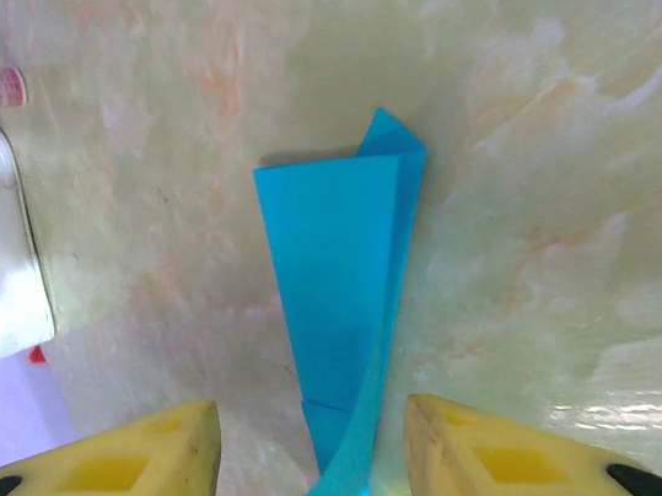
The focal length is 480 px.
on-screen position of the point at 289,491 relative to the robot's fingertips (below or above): below
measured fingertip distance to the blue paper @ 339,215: 0.085 metres
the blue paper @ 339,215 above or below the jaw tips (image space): above
